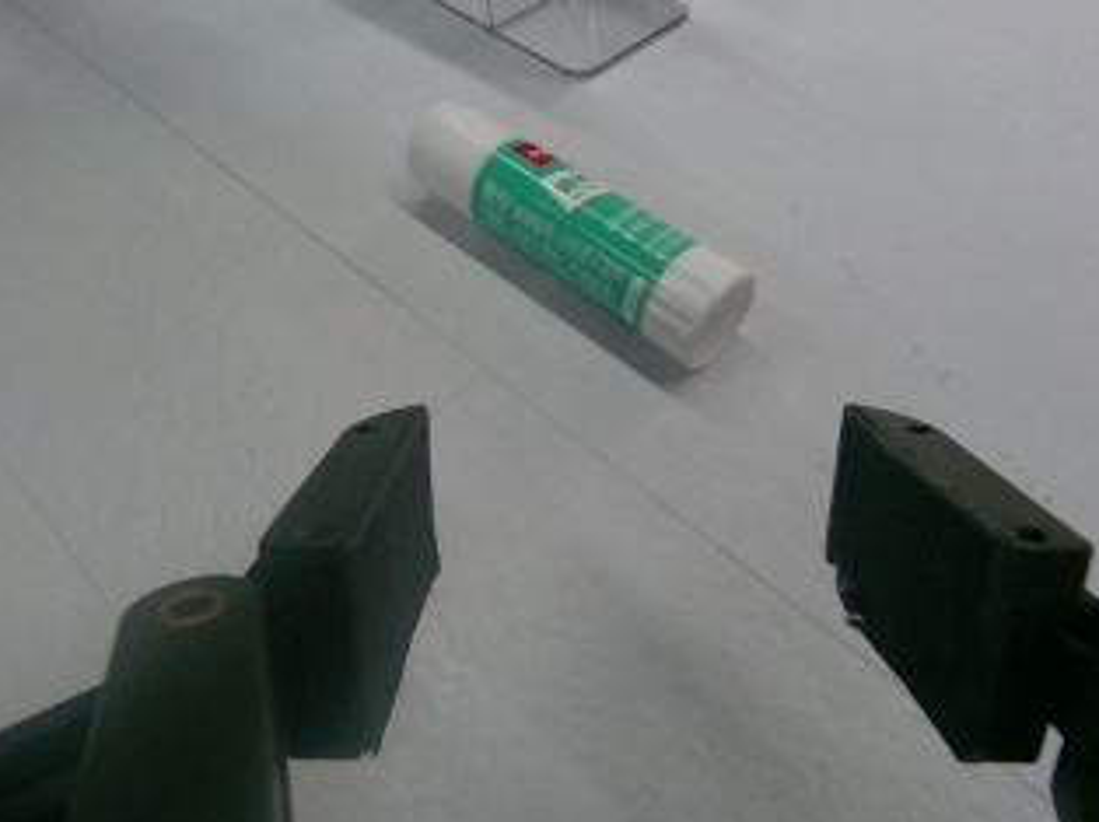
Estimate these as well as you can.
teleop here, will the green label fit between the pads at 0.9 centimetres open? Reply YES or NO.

NO

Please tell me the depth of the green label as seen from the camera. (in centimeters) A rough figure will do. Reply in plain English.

That's 18 centimetres.

